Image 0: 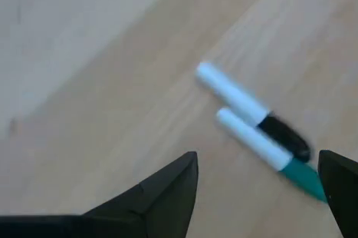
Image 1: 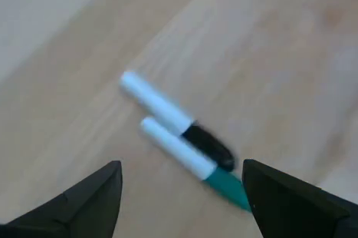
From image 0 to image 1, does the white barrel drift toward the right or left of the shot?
left
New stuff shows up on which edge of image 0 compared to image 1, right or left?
left
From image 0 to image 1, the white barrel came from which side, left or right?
right
